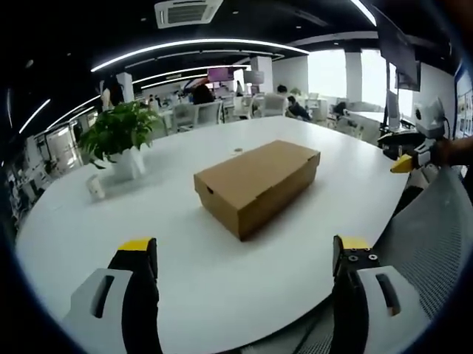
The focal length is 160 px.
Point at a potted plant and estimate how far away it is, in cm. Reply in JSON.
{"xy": [122, 128], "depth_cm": 41.7}
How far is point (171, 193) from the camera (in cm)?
43.0
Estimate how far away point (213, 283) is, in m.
0.205
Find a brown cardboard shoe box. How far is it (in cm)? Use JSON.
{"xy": [248, 187], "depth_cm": 28.0}
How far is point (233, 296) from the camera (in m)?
0.184
